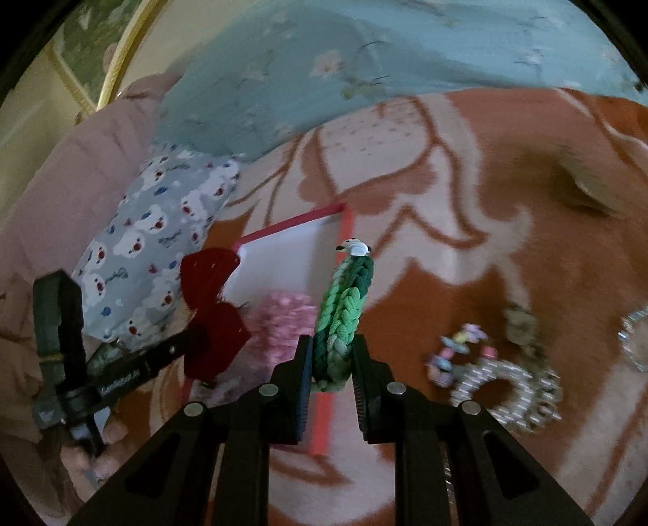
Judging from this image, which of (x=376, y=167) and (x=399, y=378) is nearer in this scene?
(x=399, y=378)

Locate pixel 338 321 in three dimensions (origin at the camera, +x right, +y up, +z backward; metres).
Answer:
(0.005, -0.020, -0.108)

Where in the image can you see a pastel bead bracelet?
(459, 348)

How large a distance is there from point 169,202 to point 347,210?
391 millimetres

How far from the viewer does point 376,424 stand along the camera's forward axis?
63 mm

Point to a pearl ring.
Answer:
[506,389]

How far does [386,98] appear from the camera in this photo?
339 mm

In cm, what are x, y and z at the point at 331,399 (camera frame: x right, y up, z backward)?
(0.4, -10.8, -20.1)

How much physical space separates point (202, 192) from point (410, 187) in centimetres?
43.9

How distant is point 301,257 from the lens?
32.7cm

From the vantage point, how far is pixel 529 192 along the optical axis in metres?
0.199

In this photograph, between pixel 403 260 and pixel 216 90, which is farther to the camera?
pixel 216 90

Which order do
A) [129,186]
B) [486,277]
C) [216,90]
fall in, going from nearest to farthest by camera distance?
[486,277] < [216,90] < [129,186]

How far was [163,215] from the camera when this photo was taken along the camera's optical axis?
42.4cm

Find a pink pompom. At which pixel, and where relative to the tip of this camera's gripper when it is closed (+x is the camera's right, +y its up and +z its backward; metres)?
[280,324], offset (-0.047, -0.009, -0.107)

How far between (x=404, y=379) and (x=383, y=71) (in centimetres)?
43.2

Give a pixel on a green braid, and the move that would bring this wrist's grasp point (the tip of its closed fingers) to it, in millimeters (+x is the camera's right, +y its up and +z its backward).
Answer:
[344,316], offset (6, 19, 22)

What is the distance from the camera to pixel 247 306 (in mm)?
322

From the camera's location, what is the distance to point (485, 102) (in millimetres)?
238

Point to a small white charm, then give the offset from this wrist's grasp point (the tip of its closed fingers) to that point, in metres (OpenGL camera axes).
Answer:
(353, 247), offset (0.013, 0.053, -0.010)

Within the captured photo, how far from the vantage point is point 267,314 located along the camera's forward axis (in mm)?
256

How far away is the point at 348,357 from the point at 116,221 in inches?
21.93
